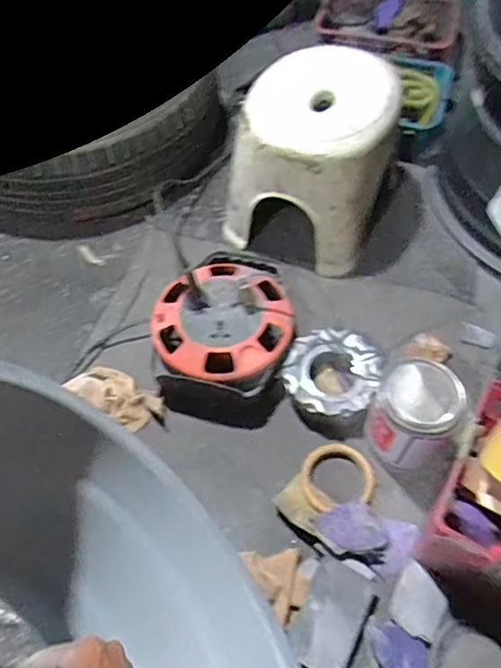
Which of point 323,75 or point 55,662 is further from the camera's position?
point 323,75

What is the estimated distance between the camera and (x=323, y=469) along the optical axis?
70.1 centimetres

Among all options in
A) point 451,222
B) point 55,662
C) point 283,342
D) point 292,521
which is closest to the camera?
point 55,662

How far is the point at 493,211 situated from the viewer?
0.547 meters

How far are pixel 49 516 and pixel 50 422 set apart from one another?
0.336 ft

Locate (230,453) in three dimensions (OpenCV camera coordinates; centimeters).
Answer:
(-2.8, 16.4, 72.7)

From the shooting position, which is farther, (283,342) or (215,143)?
(215,143)

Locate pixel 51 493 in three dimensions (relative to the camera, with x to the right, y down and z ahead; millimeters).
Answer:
(-198, 159, 530)

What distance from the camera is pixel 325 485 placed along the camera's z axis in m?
0.694

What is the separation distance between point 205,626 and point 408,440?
0.295m

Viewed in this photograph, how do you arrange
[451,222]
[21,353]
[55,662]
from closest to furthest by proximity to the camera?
1. [55,662]
2. [21,353]
3. [451,222]

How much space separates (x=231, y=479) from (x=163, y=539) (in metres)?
0.179

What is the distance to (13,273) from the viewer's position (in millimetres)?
899

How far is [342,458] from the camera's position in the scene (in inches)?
27.85

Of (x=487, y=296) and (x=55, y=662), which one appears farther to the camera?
(x=487, y=296)

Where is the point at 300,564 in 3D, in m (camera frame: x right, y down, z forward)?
(0.060, 0.279, 0.645)

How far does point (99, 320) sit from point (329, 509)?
45.3 centimetres

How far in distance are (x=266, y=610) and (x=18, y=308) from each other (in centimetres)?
60.0

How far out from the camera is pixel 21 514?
527 mm

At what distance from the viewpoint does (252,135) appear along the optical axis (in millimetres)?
760

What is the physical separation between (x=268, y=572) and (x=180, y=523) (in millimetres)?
152

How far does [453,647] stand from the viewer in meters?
0.570

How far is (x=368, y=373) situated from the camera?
2.398ft
